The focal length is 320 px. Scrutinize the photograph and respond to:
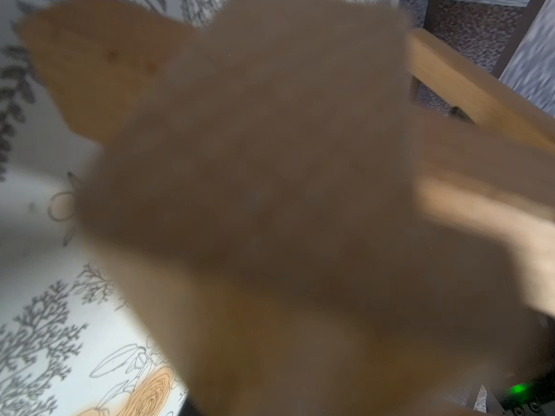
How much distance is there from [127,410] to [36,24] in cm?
14.2

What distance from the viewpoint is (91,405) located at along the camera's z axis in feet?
0.371

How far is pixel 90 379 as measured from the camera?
0.107 m

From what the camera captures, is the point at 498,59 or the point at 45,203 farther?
the point at 498,59

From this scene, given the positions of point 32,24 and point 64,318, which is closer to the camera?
point 32,24

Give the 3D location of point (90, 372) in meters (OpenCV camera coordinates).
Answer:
(-0.063, 0.051, 0.105)

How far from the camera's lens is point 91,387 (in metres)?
0.109

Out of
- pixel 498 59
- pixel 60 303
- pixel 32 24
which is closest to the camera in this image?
pixel 32 24

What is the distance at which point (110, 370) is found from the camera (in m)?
0.115

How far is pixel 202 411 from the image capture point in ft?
0.214

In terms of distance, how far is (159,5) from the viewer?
7.4 cm

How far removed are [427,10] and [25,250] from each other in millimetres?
402

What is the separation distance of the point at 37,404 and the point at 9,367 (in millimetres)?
20

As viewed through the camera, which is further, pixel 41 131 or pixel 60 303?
pixel 60 303

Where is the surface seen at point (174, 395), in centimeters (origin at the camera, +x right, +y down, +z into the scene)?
(-5.7, 9.5, 17.6)

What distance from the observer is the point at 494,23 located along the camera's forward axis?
0.327m

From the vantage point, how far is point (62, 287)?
8.1 centimetres

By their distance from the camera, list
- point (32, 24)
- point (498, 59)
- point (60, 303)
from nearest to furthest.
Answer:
point (32, 24) → point (60, 303) → point (498, 59)

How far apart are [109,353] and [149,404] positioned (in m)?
0.059

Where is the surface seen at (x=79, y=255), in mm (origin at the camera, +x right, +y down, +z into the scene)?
(-54, 12, 82)

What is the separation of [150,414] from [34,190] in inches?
5.37

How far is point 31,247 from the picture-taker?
0.226ft
